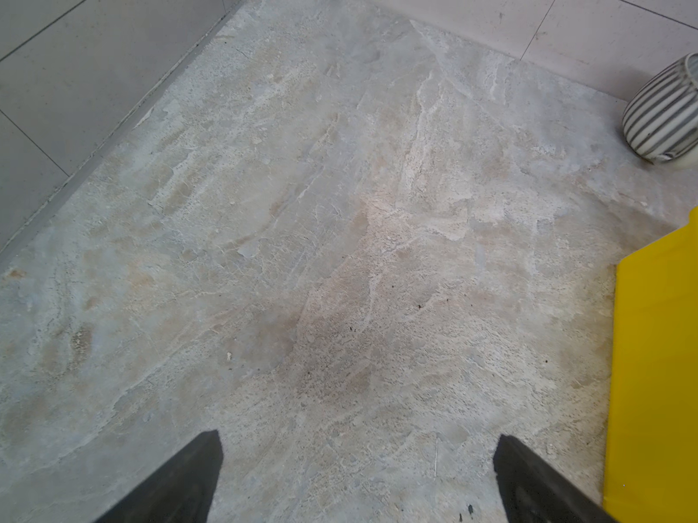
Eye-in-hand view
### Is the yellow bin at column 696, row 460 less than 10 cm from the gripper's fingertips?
Nope

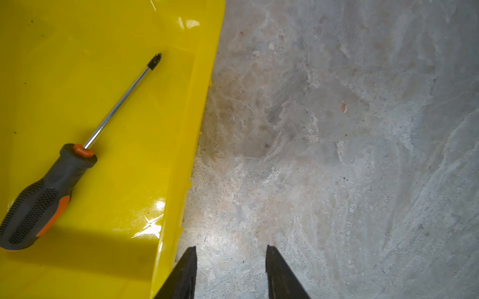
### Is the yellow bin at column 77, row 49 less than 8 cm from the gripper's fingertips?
Nope

